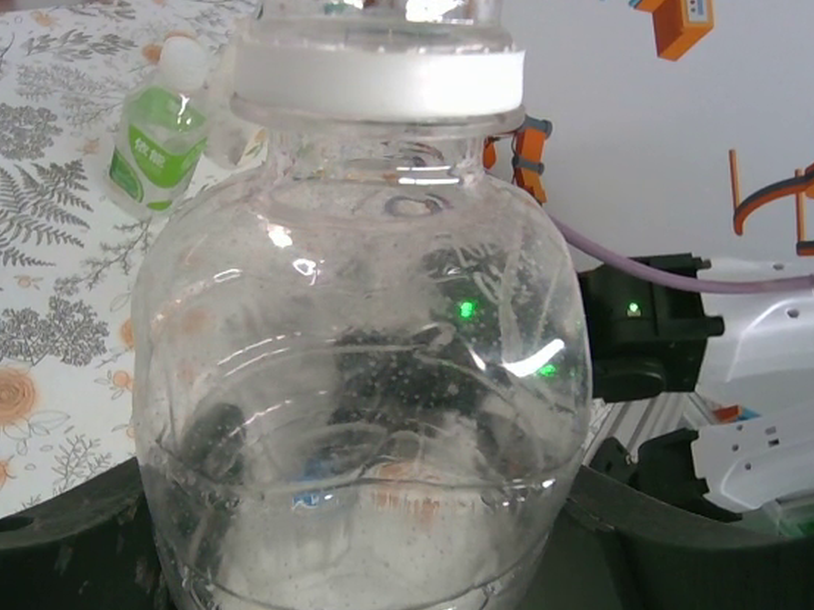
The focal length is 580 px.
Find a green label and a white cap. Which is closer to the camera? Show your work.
Green label: at (122, 175), depth ~ 46.6 cm
White cap: at (181, 65), depth ~ 39.2 cm
Depths: 39.2 < 46.6
Answer: white cap
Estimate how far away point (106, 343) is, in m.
0.443
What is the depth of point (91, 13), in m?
0.581
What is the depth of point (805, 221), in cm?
63.5
